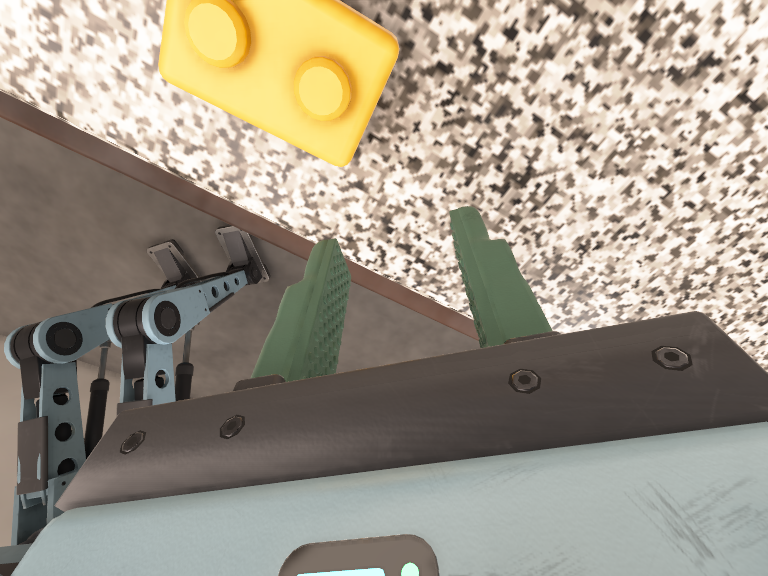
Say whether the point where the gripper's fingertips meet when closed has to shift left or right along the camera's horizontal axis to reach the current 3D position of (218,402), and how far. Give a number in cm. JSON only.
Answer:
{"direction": "left", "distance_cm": 3.7}

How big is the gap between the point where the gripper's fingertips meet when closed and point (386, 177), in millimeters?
85

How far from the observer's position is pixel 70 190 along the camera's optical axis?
1012 mm

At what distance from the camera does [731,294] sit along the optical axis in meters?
0.27

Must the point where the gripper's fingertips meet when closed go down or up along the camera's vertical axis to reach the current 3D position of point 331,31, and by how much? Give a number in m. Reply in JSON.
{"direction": "up", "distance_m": 0.084}

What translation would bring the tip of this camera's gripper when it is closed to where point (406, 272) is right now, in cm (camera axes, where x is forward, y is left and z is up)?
(10.9, -1.0, -0.7)

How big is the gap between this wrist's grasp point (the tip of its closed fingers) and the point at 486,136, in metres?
0.10

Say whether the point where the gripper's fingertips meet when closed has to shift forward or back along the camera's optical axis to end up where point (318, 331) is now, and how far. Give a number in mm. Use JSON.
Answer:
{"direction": "back", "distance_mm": 42}

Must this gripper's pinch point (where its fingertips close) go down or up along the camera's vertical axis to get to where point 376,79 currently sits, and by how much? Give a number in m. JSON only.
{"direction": "up", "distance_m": 0.070}

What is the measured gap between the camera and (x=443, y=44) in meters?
0.18

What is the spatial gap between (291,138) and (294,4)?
0.05 m

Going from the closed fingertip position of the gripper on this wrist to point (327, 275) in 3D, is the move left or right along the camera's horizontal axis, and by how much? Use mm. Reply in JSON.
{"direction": "left", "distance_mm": 25}

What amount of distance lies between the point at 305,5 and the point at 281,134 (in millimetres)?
50

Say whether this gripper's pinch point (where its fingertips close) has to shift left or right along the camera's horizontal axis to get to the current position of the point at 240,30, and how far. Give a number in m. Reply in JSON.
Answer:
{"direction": "left", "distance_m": 0.060}

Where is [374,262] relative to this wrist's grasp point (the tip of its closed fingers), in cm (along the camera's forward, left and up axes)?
(10.5, 1.2, 0.0)

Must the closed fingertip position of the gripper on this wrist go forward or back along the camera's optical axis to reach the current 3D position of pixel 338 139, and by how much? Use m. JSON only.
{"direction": "forward", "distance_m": 0.020}

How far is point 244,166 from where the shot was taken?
22.0 centimetres

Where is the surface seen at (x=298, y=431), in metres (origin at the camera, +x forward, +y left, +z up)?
(0.062, 0.014, -0.024)

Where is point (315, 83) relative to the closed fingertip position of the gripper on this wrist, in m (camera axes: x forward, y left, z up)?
(-0.001, 0.033, 0.065)

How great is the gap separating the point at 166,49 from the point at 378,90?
0.288ft
